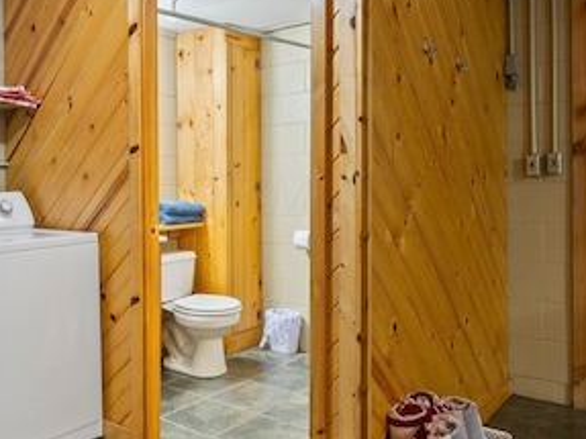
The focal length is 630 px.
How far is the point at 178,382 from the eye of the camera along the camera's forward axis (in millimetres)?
3557

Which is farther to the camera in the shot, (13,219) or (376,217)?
(13,219)

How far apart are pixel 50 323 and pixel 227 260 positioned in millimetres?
1706

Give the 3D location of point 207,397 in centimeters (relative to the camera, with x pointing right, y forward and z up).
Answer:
(-46, 335, -94)

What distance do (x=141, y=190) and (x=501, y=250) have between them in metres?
1.86

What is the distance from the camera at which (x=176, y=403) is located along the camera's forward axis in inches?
127

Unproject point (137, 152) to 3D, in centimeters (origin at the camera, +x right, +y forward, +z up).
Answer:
(-65, 255, 28)

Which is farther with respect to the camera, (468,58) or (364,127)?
(468,58)

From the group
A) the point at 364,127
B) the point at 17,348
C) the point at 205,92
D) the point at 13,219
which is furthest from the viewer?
the point at 205,92

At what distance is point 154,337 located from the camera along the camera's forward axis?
2.64m

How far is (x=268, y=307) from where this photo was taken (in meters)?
4.41

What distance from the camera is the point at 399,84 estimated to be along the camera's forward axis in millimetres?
2200

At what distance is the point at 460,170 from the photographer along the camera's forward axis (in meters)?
2.79

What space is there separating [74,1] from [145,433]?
1.92 m

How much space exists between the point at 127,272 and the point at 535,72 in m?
2.25

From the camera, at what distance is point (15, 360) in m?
2.38

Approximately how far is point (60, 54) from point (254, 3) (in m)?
1.19

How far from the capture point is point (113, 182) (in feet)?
8.71

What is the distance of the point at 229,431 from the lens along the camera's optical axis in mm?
2893

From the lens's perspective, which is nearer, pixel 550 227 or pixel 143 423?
pixel 143 423

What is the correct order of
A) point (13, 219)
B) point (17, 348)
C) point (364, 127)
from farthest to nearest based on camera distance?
1. point (13, 219)
2. point (17, 348)
3. point (364, 127)

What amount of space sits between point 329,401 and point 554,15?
2.27m

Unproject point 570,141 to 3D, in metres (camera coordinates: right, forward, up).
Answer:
(1.34, 3.19, 0.38)
